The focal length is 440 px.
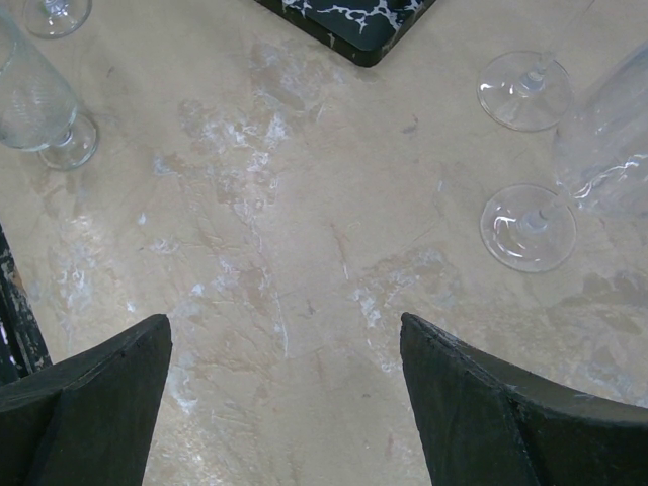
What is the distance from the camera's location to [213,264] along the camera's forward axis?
0.333 metres

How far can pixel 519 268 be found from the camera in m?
0.329

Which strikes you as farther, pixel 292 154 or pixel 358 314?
pixel 292 154

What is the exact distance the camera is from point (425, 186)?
1.142 ft

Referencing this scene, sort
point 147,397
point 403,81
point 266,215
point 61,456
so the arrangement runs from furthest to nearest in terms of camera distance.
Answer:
1. point 403,81
2. point 266,215
3. point 147,397
4. point 61,456

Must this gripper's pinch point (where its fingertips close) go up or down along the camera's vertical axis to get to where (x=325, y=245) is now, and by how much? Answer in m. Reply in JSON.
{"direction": "up", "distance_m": 0.026}

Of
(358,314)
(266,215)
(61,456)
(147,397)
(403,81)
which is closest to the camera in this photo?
(61,456)

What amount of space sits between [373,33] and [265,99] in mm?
103

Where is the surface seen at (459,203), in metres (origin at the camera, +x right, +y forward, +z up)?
(0.102, 0.344, 0.030)

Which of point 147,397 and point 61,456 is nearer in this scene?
point 61,456

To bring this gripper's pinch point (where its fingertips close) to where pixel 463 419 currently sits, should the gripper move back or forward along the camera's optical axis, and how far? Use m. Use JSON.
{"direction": "back", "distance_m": 0.051}

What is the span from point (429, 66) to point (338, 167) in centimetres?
12.0

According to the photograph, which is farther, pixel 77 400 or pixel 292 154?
pixel 292 154

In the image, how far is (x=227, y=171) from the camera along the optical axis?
0.355m

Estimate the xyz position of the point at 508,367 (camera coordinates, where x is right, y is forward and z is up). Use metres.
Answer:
(0.040, 0.099, -0.027)

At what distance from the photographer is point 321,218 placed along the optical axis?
342 mm

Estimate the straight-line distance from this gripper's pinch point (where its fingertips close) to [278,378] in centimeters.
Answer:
17.7

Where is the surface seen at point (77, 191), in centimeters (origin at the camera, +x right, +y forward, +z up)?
(-20.7, 35.3, 4.3)

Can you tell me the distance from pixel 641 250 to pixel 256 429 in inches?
11.92

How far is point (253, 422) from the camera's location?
0.301 metres

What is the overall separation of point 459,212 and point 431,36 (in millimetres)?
161

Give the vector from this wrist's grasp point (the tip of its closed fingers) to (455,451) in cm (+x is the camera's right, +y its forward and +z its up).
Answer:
(4.3, -4.6, -1.9)

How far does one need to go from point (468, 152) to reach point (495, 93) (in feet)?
0.191

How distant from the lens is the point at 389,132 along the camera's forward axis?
362 mm

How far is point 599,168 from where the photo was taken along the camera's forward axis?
208mm

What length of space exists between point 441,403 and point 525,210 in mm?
270

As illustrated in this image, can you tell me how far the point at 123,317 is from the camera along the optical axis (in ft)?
1.060
